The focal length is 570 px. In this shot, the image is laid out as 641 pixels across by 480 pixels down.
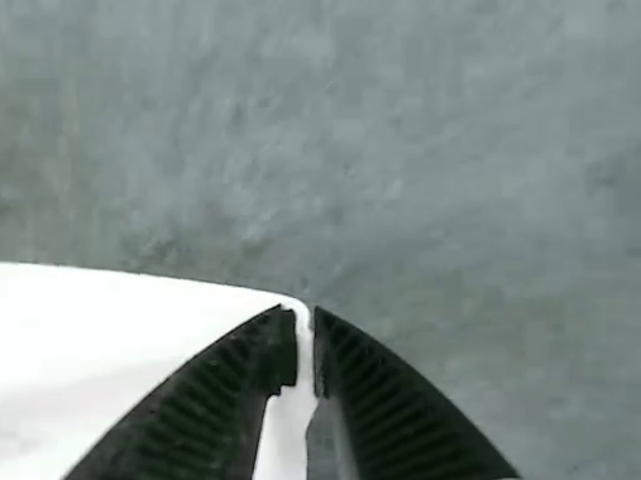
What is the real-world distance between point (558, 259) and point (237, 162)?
0.407 feet

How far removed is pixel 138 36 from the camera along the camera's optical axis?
0.192 metres

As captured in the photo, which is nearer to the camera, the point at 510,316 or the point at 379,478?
the point at 379,478

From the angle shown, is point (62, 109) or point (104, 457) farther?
point (62, 109)

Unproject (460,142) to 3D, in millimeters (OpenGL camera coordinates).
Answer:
(51, 35, -207)

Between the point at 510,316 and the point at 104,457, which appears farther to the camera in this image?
the point at 510,316

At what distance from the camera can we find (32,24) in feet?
0.617

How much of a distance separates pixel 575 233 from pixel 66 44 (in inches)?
7.47

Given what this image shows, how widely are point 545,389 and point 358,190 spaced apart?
0.106 meters

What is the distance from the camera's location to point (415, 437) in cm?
9.2

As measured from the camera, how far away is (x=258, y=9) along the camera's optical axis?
0.643ft

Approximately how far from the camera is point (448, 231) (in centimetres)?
20.9

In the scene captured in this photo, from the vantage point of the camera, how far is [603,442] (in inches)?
8.81

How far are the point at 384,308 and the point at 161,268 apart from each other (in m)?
0.081

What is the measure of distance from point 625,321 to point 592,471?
6.1 centimetres

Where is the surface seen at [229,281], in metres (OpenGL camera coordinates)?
(-0.032, -0.014, -0.202)

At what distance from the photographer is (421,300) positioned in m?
0.210

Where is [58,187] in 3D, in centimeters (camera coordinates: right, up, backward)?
(-8.6, 1.7, -19.3)

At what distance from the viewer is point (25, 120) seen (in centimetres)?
19.1

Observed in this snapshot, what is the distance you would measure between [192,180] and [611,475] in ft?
0.651

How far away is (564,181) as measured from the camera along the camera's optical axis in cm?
21.3
